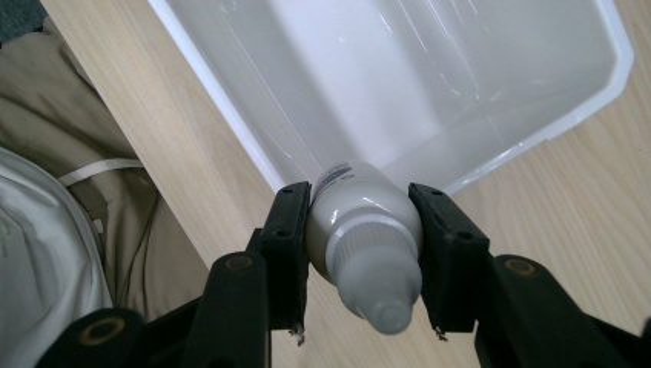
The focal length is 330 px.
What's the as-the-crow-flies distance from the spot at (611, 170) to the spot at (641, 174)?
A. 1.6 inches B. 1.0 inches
B
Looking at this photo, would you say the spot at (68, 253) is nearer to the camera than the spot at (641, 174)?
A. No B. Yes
A
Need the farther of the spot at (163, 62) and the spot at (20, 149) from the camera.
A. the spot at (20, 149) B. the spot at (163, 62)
A
